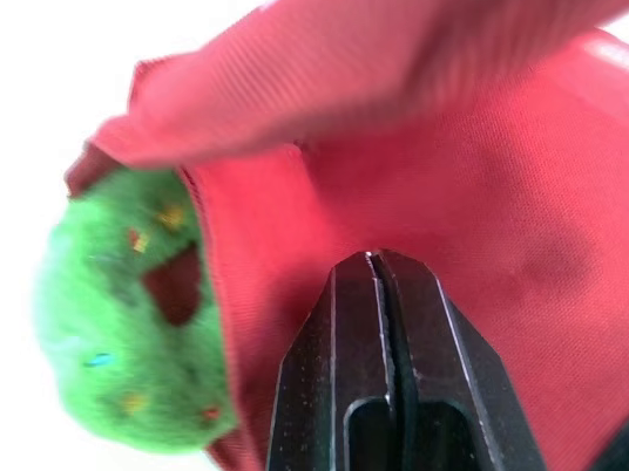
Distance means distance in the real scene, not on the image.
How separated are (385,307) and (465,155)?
58 millimetres

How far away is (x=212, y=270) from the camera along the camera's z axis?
8.7 centimetres

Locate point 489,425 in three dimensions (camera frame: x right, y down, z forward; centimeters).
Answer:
(2.1, 2.3, 5.3)

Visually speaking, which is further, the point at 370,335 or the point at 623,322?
the point at 623,322

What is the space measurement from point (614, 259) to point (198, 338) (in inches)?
3.73

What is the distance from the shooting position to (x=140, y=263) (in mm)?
90

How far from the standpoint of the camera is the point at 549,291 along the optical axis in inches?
3.88

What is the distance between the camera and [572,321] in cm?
9.6

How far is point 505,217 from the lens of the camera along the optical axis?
10.6 cm

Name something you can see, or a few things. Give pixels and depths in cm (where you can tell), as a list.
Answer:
- green ring (134, 313)
- red fabric (508, 196): 10.8 cm

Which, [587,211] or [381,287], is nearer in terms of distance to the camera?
[381,287]

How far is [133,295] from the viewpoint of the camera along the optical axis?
0.087 m

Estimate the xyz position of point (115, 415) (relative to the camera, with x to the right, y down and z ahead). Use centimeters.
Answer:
(-3.7, 3.3, 8.3)

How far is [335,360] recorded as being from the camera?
60mm

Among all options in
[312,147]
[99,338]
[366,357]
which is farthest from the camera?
[312,147]

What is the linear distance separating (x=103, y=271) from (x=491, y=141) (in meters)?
0.093

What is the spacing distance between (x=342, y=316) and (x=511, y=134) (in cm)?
7.5

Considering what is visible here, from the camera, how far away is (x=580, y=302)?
0.098 meters
